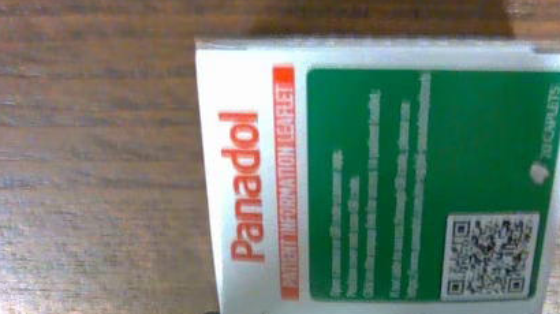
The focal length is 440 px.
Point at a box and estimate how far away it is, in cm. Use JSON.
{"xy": [391, 142], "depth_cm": 5.7}
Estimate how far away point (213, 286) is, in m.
0.095
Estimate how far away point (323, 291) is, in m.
0.065
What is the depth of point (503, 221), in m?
0.062
